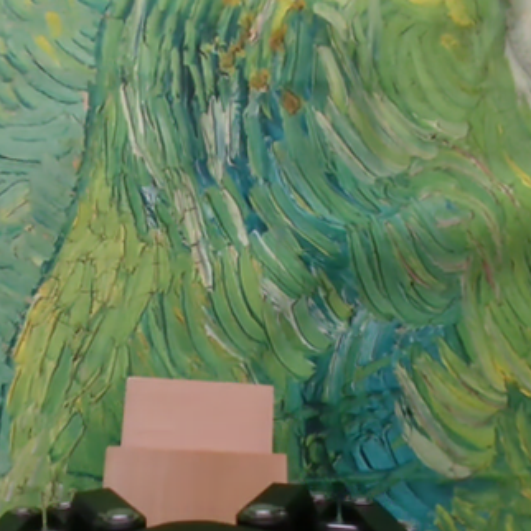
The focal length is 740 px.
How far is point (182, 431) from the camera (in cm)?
29.7
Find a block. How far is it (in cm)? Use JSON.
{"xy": [183, 414], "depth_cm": 29.9}
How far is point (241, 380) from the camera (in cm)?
36.3
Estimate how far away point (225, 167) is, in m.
0.39
